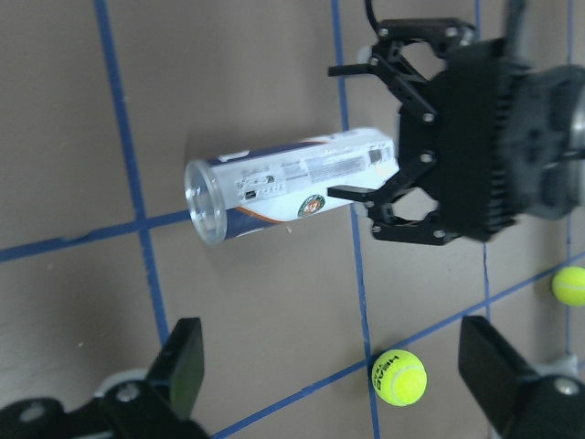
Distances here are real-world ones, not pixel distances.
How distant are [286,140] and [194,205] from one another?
126 millimetres

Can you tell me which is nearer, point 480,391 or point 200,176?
point 480,391

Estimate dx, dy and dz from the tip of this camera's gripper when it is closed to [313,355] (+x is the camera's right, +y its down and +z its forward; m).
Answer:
(0.004, 0.125, 0.349)

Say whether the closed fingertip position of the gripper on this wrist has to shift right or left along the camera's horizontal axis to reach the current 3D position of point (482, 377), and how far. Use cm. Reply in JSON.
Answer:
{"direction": "right", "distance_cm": 4.2}

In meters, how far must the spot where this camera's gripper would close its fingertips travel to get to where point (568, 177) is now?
0.154

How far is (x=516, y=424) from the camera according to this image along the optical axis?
0.080 meters

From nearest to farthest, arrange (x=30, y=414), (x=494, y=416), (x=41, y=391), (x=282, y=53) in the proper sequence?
(x=30, y=414), (x=494, y=416), (x=41, y=391), (x=282, y=53)

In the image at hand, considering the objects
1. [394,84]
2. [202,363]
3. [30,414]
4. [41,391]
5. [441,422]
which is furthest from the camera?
[441,422]

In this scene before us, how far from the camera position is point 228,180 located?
35.8 cm

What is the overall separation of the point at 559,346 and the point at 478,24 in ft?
1.999

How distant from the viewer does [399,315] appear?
577 millimetres

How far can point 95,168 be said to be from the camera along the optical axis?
1.209ft

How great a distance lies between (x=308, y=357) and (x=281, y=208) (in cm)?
21.2

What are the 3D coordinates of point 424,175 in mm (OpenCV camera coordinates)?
(74, -25, 255)

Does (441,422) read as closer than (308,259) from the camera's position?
No

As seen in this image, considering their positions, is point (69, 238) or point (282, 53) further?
point (282, 53)

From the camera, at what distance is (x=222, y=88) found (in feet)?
1.375

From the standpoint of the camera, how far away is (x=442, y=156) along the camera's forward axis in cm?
24.1

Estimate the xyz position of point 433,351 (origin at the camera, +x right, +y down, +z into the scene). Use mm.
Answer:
(194, 195, 622)

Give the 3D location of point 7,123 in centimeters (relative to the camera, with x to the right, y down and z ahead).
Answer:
(-22.9, -7.4, 33.3)

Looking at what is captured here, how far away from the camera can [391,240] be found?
29.5 cm

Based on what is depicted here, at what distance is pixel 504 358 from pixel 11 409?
11.8cm

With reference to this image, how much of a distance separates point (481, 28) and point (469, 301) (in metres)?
0.397

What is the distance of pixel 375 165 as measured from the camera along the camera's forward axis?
432 mm

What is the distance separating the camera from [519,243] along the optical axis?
2.312 feet

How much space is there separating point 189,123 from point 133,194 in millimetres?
85

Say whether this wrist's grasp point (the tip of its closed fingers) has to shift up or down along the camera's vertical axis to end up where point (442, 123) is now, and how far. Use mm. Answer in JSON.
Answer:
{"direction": "up", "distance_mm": 91}
